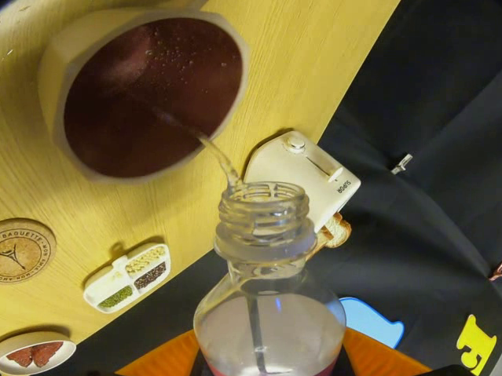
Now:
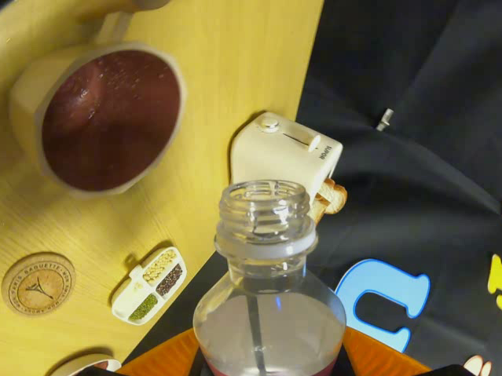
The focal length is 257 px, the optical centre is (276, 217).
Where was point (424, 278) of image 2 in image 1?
[400, 325]
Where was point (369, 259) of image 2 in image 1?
[352, 297]
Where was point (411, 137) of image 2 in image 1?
[422, 187]
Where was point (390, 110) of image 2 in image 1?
[409, 155]
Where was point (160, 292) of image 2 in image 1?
[138, 285]
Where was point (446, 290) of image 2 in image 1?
[417, 339]
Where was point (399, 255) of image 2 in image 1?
[381, 299]
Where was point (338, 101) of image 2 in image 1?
[362, 136]
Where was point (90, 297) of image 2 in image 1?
[65, 276]
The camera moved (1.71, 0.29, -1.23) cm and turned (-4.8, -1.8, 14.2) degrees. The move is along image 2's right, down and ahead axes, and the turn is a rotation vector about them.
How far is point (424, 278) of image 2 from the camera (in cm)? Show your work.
In image 1: (400, 325)
Lens distortion: too large to triangulate
Depth by eye ≈ 73.2 cm
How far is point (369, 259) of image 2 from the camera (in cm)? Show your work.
In image 1: (352, 297)
Lens distortion: too large to triangulate
Depth by eye ≈ 74.6 cm
